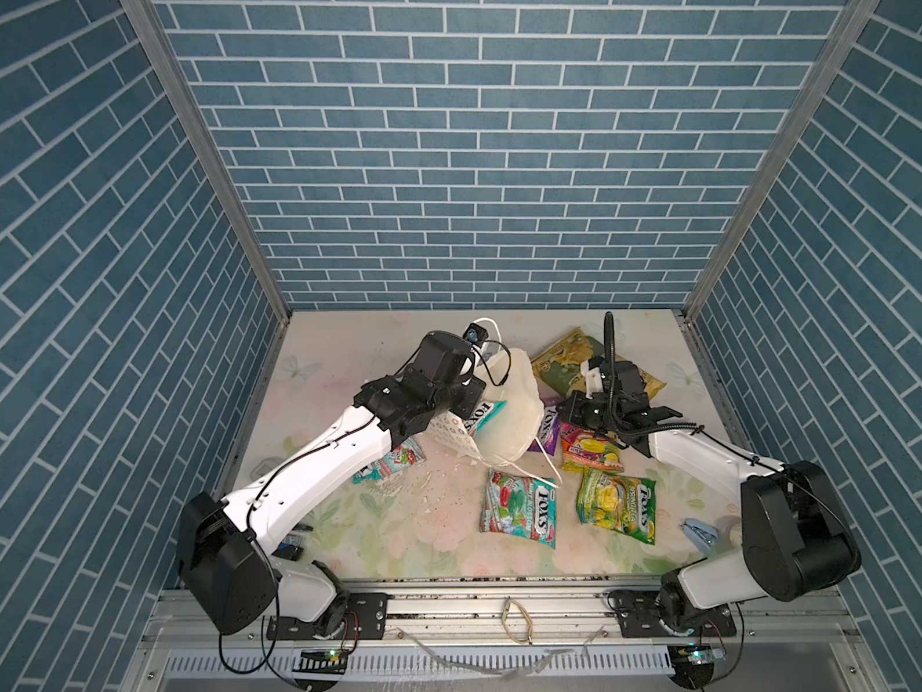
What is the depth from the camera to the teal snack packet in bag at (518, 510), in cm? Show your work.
Physical size ≈ 15.4 cm
Edge pixels: (480, 505), (556, 514)
Size in the image = √((556 - 480)² + (514 - 505)²) = 77 px
Focal length ≈ 430 px
Depth = focal length × physical size / size in the image = 430 × 15.4 / 77 = 86.0 cm
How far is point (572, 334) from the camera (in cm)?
112.0
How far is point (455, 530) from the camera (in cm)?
85.1
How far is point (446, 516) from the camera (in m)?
0.867
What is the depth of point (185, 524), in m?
0.421
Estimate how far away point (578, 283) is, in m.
1.196
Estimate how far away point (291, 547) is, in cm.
80.1
